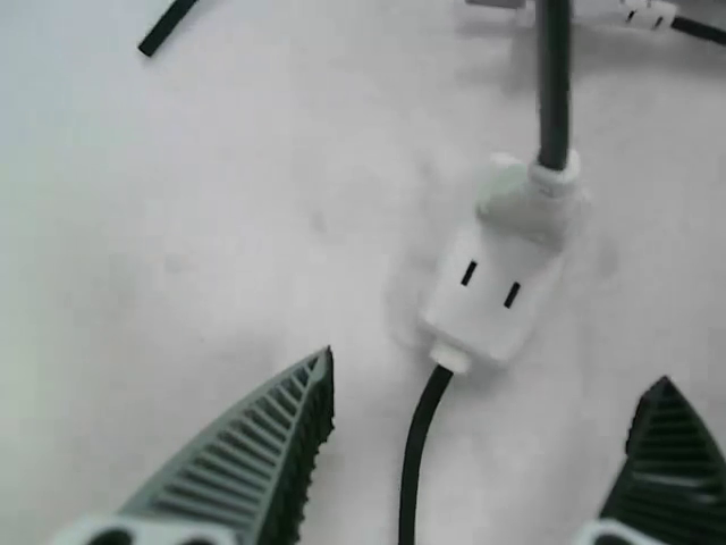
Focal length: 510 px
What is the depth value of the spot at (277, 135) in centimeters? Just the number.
17
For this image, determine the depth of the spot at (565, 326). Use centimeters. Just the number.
16
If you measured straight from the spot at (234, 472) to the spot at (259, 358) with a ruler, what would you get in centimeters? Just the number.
9
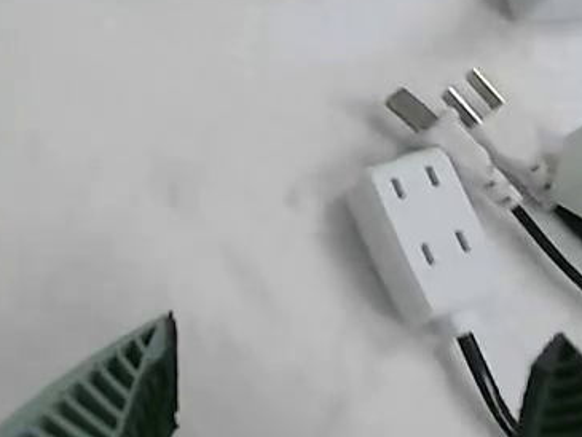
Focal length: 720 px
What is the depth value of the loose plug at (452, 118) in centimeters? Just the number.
24
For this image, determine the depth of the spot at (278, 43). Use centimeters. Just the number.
25
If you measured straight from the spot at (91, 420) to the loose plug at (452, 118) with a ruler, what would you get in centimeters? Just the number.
18
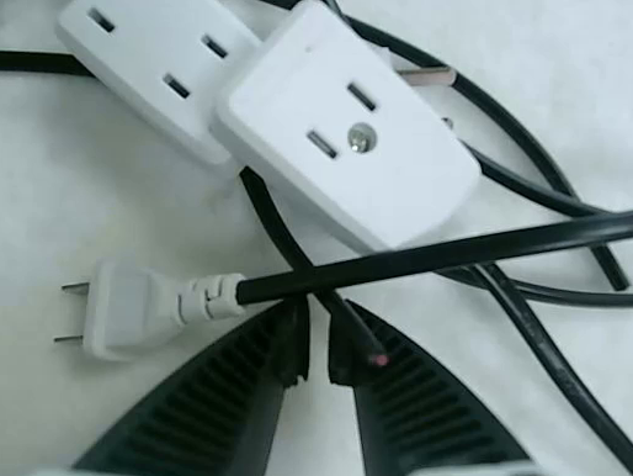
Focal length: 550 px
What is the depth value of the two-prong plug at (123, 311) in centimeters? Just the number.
13
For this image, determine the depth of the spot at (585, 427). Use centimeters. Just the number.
13
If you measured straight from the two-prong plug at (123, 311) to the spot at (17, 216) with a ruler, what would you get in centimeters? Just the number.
4
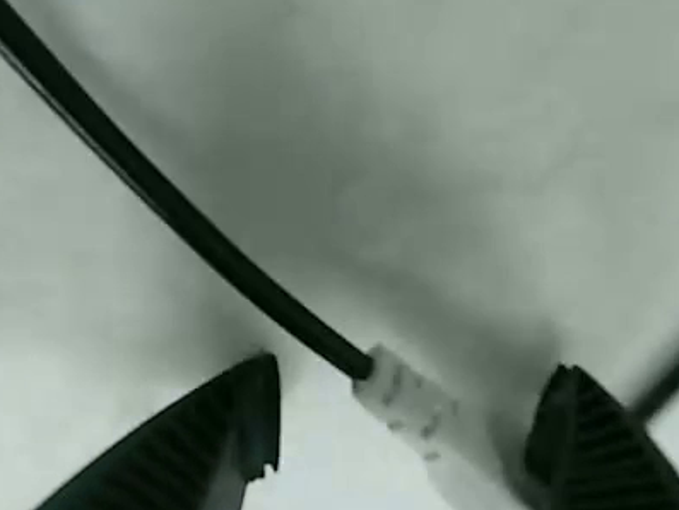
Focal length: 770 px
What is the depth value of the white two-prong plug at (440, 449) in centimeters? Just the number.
12
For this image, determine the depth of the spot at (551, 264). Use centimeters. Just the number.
12
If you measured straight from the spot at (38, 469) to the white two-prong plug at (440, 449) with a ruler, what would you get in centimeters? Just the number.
6
